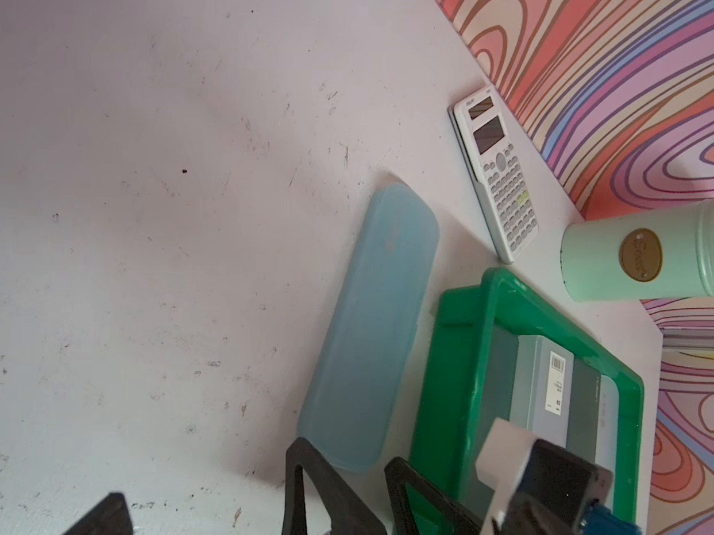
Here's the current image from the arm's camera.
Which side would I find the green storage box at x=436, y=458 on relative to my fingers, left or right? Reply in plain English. The green storage box at x=436, y=458 lies to the gripper's right.
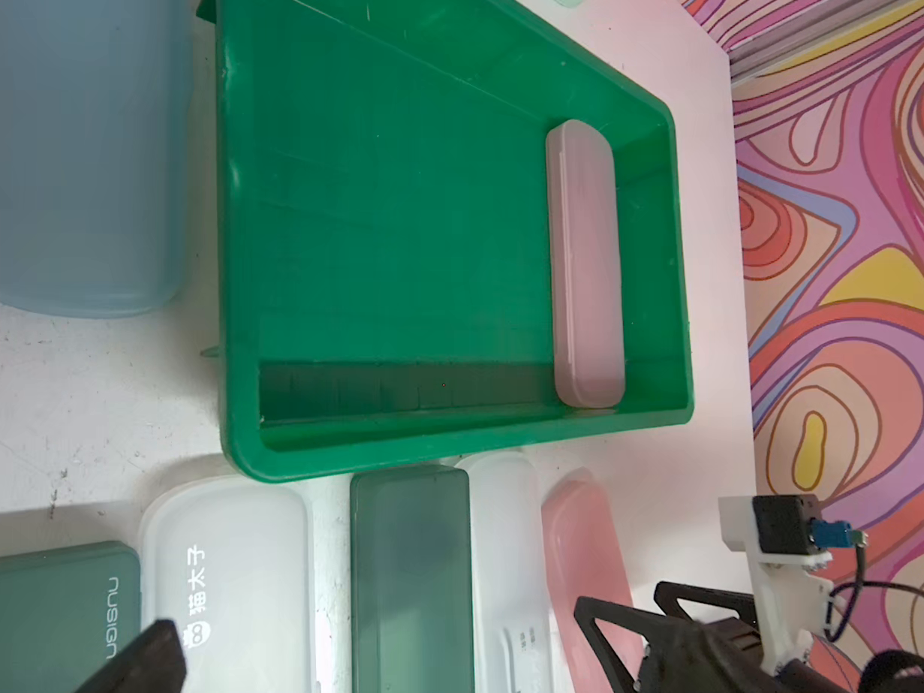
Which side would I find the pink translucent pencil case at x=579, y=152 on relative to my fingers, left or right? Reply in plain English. The pink translucent pencil case at x=579, y=152 lies to the gripper's right.
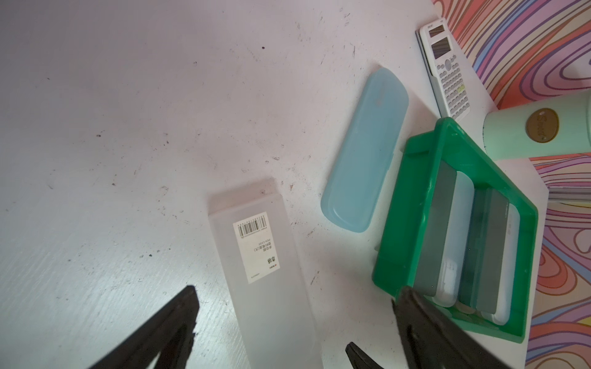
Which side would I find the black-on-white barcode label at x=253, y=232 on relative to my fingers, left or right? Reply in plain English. The black-on-white barcode label at x=253, y=232 lies to the gripper's left.
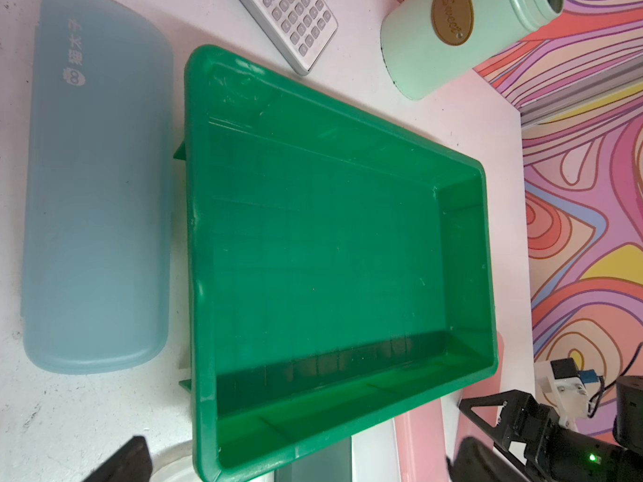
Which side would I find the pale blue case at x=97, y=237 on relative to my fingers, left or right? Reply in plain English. The pale blue case at x=97, y=237 lies to the gripper's left.
